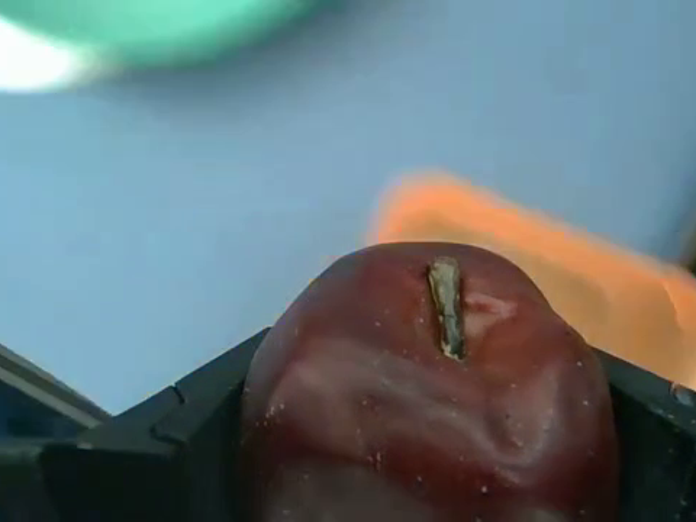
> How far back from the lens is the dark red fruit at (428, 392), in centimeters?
6.3
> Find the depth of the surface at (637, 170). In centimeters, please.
21.6
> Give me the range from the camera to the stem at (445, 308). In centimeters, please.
7.2
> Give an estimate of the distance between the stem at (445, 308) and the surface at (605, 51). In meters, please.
0.205
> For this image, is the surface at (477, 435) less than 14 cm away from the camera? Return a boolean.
true
